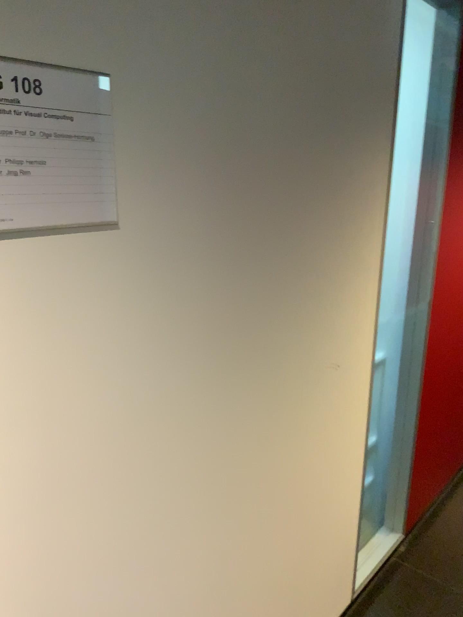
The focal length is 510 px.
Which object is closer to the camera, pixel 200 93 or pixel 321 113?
pixel 200 93

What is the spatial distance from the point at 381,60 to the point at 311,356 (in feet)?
2.56

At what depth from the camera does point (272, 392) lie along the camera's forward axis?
4.01 ft

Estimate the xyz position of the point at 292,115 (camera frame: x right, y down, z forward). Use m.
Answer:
(0.13, -0.40, 1.10)

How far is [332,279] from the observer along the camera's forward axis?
1368 mm

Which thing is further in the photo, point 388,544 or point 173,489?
point 388,544

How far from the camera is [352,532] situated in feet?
5.72

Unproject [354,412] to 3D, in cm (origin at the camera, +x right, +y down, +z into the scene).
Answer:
(39, 35, 161)

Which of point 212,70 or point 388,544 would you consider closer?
point 212,70

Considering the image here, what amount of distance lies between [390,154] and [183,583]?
1.24 m

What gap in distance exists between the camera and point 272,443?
1.26 m

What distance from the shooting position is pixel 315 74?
3.77 ft

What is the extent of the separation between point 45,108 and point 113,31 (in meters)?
0.17

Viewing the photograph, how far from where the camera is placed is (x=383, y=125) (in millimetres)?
1347

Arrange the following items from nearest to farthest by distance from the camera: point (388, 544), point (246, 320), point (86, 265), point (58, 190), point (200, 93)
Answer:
point (58, 190)
point (86, 265)
point (200, 93)
point (246, 320)
point (388, 544)

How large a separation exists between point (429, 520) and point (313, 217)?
73.5 inches

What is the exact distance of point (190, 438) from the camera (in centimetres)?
103

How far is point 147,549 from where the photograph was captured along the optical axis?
99 centimetres

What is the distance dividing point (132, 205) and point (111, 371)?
0.90ft

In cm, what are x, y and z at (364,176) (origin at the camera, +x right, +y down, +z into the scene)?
(36, -34, 137)

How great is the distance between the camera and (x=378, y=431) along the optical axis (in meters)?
2.12

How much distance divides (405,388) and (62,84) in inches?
70.4

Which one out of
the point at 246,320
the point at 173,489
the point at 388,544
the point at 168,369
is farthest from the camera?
the point at 388,544
